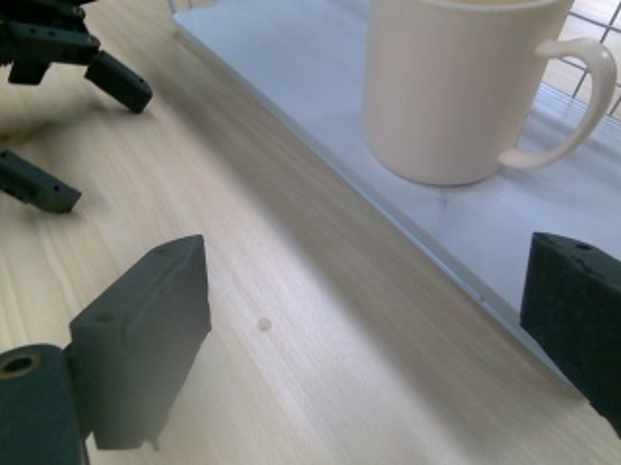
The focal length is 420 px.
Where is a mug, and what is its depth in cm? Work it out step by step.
Position in the image: (462, 88)
Edges: (365, 93), (612, 93)
Apparent span = 612 - 365 = 247 px
Actual span ≈ 10.1 cm
Distance = focal length · actual span / apparent span = 420 · 10.1 / 247 = 17.2 cm
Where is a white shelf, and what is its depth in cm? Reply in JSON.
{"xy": [307, 59], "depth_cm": 30.4}
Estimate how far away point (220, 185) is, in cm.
24.6
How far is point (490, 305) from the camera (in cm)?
18.4
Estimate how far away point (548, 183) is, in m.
0.219
